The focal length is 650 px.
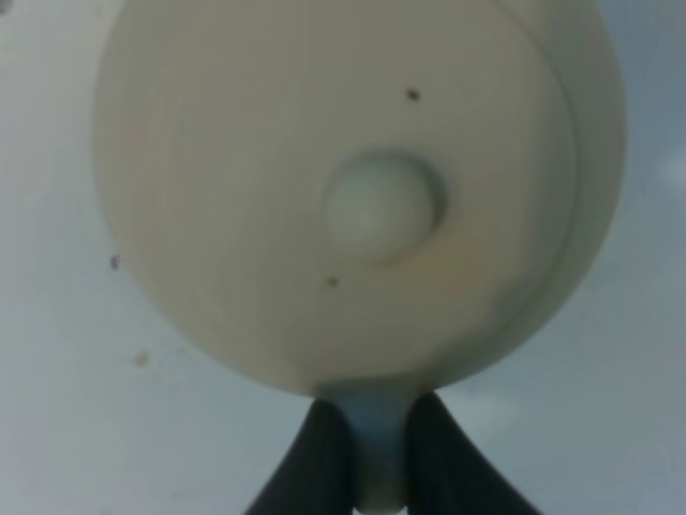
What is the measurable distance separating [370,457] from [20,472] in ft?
0.434

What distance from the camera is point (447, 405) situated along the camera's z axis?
0.200 metres

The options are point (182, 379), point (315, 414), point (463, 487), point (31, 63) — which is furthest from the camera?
point (182, 379)

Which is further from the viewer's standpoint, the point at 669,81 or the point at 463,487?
the point at 669,81

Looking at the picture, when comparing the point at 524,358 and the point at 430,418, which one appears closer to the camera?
the point at 430,418

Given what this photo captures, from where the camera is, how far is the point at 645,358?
20.5cm

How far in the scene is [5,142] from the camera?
0.505 feet

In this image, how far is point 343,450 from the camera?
0.098m

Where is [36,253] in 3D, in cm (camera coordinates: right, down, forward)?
(-7.8, -0.1, 16.6)

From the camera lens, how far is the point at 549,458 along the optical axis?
21.3 cm

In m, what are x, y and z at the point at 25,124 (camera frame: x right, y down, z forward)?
(-0.074, -0.031, 0.153)

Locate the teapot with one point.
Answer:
[323, 182]

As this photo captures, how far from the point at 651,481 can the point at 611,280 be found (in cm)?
8.0

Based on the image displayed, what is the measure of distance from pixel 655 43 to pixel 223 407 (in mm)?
152

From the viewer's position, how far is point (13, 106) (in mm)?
151

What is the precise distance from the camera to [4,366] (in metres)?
0.178

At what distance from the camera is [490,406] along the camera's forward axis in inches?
7.97

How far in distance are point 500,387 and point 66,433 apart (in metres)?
0.128
